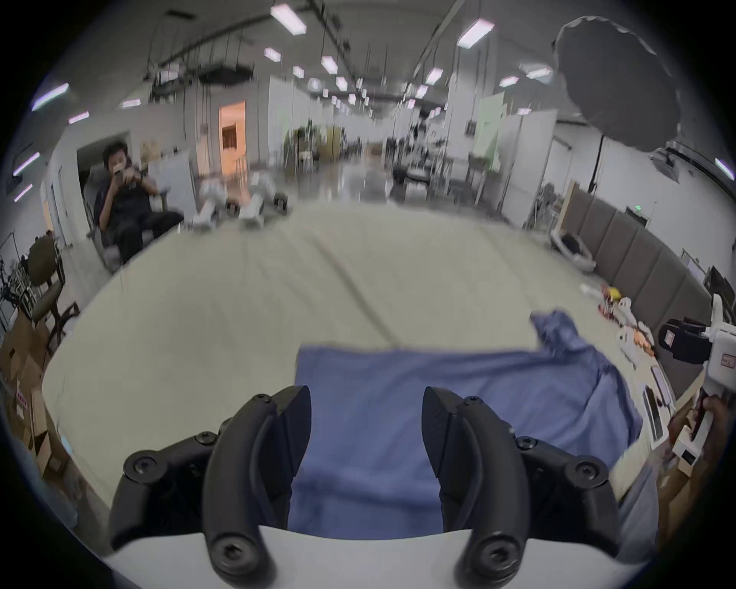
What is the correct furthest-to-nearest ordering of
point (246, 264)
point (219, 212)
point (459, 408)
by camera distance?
1. point (219, 212)
2. point (246, 264)
3. point (459, 408)

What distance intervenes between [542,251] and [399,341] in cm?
88.3

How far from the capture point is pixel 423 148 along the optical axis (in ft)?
10.76

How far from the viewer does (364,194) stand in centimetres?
320.8

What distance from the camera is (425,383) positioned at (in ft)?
0.93

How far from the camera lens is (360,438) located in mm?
219

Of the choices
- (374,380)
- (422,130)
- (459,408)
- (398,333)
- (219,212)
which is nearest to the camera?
(459,408)

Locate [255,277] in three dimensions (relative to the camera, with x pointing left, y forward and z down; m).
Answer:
(0.246, 0.439, -0.040)

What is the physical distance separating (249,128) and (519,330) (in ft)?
25.05

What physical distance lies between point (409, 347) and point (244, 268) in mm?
408

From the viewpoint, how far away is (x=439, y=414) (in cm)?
8.9

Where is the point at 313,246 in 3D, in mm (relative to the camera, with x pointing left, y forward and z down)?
(146, 564, -132)

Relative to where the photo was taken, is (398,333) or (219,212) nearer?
(398,333)

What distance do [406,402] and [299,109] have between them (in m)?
7.46

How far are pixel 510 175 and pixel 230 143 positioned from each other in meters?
7.38

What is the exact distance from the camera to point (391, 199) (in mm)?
3033

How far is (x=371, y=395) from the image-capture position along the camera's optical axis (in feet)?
0.87

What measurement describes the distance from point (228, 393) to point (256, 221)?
598 mm

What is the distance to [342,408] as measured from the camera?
0.810 ft

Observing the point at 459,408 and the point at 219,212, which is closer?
the point at 459,408

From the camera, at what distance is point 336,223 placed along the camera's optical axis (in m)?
0.71

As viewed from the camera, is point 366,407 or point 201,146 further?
point 201,146

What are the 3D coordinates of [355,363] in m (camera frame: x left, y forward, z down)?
(0.018, 0.301, 0.097)
